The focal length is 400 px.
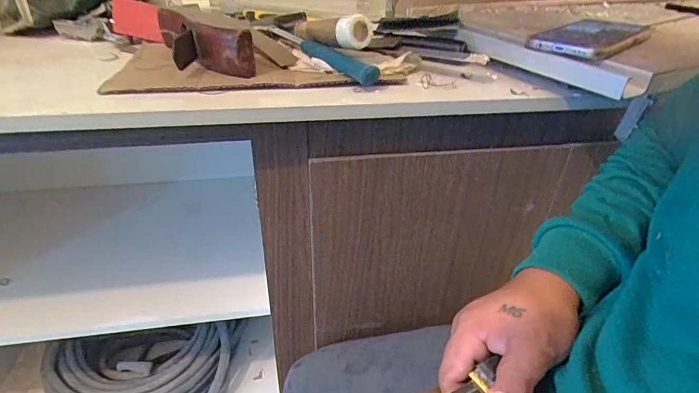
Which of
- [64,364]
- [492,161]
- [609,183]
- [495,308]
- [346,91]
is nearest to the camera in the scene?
[495,308]

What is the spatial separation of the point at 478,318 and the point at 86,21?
63.8cm

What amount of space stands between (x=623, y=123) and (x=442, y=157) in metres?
0.20

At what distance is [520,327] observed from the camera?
0.28 m

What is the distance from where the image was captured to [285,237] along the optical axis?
0.52 m

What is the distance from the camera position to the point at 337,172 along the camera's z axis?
1.458 feet

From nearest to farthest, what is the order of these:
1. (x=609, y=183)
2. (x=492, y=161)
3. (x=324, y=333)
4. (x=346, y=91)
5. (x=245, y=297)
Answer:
(x=609, y=183) < (x=346, y=91) < (x=492, y=161) < (x=324, y=333) < (x=245, y=297)

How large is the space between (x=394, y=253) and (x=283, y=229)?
147mm

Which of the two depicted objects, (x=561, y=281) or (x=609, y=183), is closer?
(x=561, y=281)

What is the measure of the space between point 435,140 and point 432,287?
22.1 cm

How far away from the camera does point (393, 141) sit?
45.9 centimetres

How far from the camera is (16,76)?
0.46 meters

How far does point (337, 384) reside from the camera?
0.49 meters

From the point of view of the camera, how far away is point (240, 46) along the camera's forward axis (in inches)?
16.90

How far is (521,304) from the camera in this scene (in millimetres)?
295

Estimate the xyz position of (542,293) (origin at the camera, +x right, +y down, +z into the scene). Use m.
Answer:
(0.144, 0.072, 0.302)

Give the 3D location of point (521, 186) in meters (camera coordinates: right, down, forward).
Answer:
(0.213, -0.013, 0.501)

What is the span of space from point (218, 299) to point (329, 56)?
18.48 inches

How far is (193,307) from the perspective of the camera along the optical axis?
2.250 ft

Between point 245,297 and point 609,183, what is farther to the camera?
point 245,297

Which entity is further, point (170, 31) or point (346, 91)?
point (170, 31)

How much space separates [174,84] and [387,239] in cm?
30.2

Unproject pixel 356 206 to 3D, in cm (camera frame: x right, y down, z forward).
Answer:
(0.8, 1.2, 47.8)
